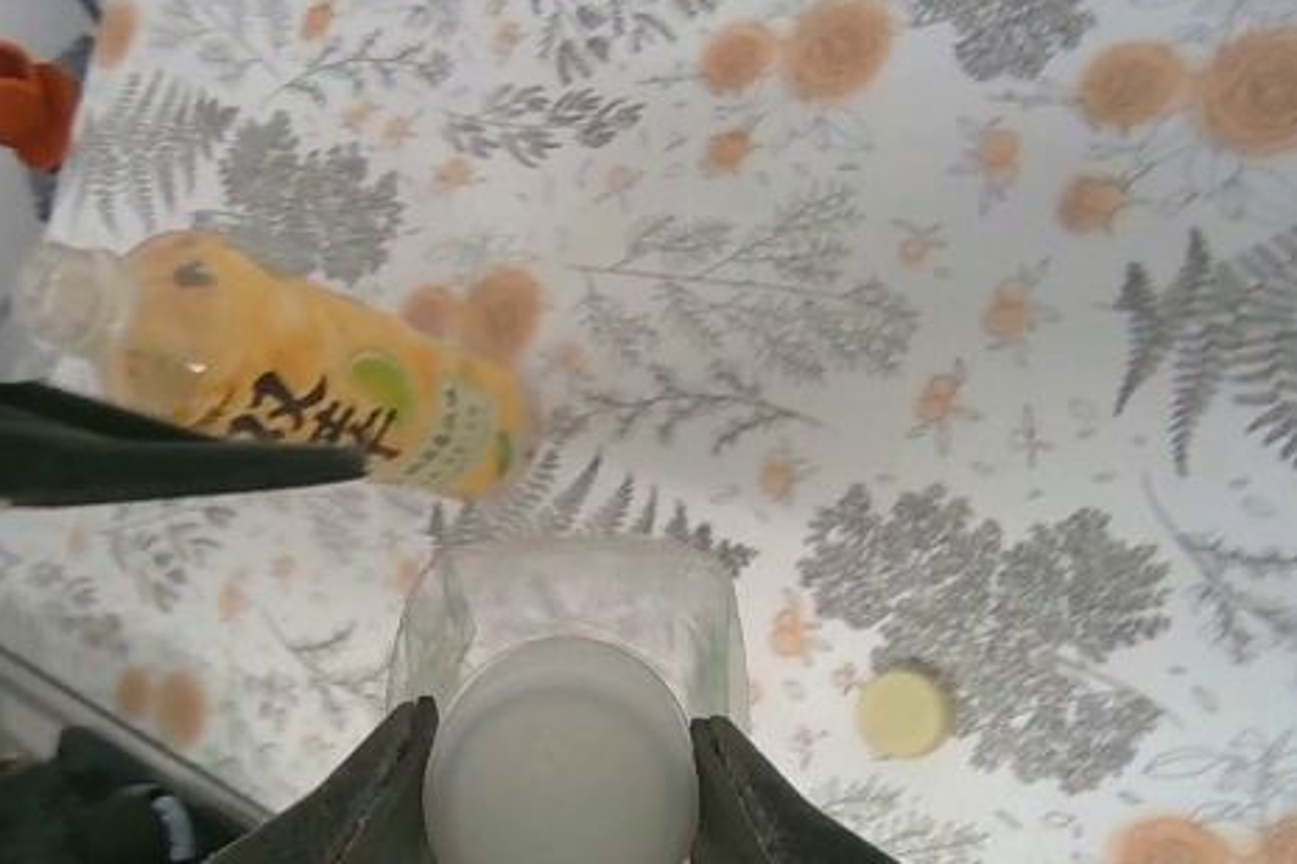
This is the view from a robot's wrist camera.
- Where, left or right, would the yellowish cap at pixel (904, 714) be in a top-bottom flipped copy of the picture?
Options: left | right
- right
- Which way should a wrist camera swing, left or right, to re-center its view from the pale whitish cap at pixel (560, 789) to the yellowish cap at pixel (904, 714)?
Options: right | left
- right
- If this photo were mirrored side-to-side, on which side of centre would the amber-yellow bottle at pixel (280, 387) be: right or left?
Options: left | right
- right
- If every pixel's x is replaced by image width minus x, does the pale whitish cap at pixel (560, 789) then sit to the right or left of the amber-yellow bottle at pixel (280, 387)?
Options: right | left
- left
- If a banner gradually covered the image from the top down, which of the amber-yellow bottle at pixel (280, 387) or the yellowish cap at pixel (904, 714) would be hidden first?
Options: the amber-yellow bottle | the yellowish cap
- the amber-yellow bottle
